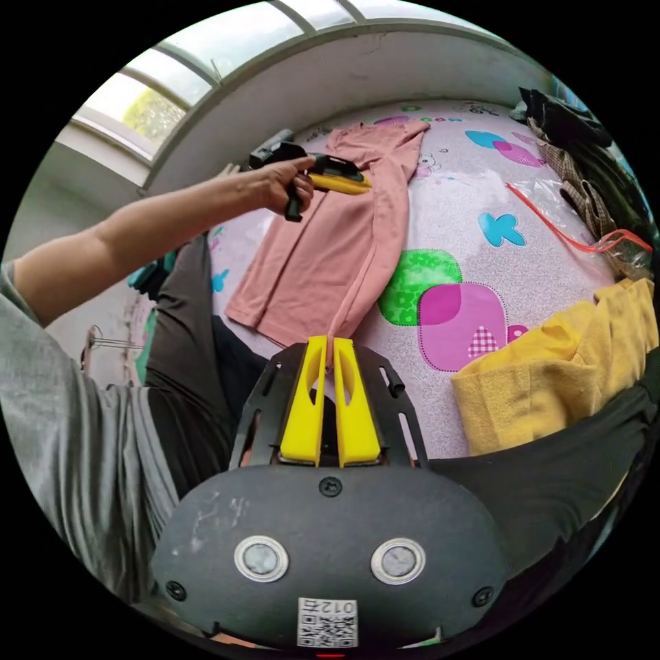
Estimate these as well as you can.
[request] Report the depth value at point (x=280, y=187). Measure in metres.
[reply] 0.211 m
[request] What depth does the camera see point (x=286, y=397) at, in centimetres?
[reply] 7.6 cm
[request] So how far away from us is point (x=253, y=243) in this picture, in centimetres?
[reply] 48.3 cm
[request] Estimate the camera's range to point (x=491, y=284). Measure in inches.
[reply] 8.7 in
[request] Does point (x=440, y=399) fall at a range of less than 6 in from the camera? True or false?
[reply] false
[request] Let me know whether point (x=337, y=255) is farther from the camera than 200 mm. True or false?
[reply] true
